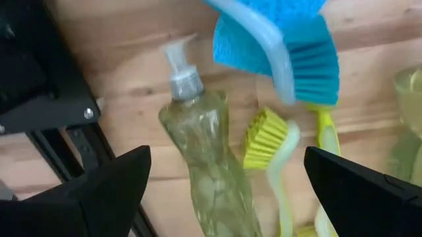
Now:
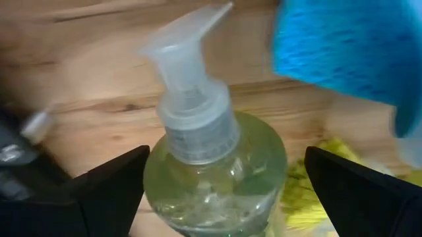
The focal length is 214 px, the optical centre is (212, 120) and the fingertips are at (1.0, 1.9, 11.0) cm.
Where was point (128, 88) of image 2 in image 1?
[151, 80]
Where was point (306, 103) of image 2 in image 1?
[242, 85]
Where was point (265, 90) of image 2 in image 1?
[218, 78]
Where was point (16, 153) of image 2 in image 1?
[91, 114]
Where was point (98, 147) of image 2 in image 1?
[128, 121]
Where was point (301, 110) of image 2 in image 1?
[240, 89]
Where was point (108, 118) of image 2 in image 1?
[136, 100]
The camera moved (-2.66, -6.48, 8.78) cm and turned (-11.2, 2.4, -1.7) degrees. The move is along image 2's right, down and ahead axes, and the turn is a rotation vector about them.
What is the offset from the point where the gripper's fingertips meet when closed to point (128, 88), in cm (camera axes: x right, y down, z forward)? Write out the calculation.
Same point in image 1: (151, 80)
Lens distortion: small
Without the rotation = (151, 80) rotated by (11.2, -2.4, 1.7) degrees = (139, 31)
Parallax in y = 31 - 88 = -57 px
Pixels from centre = 31 - 120 = -89 px
Depth = (focal length * move down - pixels from centre * move ahead) / parallax = (214 * (-6.48) - (-89) * 8.78) / (-57) = (-1386.72 - (-781.42)) / (-57) = -605.3 / (-57) = 10.6 cm
Right of the camera = (x - centre x) * depth / focal length = (128 - 212) * 10.6 / 214 = -4.2 cm
Down from the camera = (y - centre y) * depth / focal length = (88 - 120) * 10.6 / 214 = -1.6 cm
Offset = (right, down, depth) - fingertips = (-4.2, -1.6, 10.6) - (1.0, 1.9, 11.0) = (-5.2, -3.5, -0.4) cm
Would the fingertips close on that exact spot? no
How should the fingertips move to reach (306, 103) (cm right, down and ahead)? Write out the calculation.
Same point in image 1: (242, 85)
Lens distortion: small
Without the rotation = (242, 85) rotated by (11.2, -2.4, 1.7) degrees = (236, 41)
Parallax in x = 236 - 306 = -70 px
Pixels from centre = 236 - 212 = 24 px
Depth = (focal length * move right - pixels from centre * move ahead) / parallax = (214 * (-2.66) - 24 * 8.78) / (-70) = (-569.24 - 210.72) / (-70) = -779.96 / (-70) = 11.1 cm
Right of the camera = (x - centre x) * depth / focal length = (306 - 212) * 11.1 / 214 = 4.9 cm
Down from the camera = (y - centre y) * depth / focal length = (103 - 120) * 11.1 / 214 = -0.9 cm
Offset = (right, down, depth) - fingertips = (4.9, -0.9, 11.1) - (1.0, 1.9, 11.0) = (3.9, -2.8, 0.1) cm
Would the fingertips close on that exact spot? no
